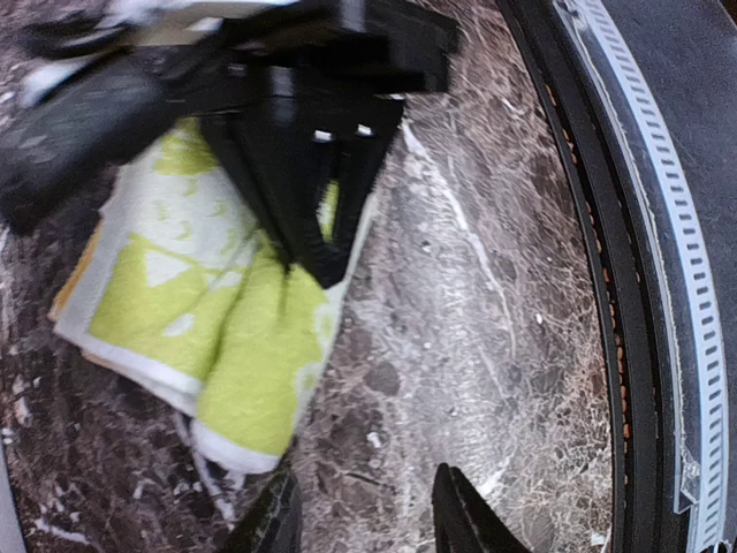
1. Seen from the camera, which is farther off, pixel (645,78) or pixel (205,480)?
Pixel (645,78).
2. Checking: how far is pixel (443,313) from my camera right now in centimetres?
About 18.9 cm.
3. If I'm looking through this camera, how far away is pixel (387,27) in centimetres?
About 8.5 cm.
4. depth of pixel (700,217)
(Unit: centimetres)
About 21.9 cm.
5. Give the depth of pixel (518,60) relative to the camera. (Unit: centimetres)
About 23.0 cm.
6. Give me the direct distance from pixel (700,217) to pixel (205,480). (Unit: centimetres)
About 36.6 cm.
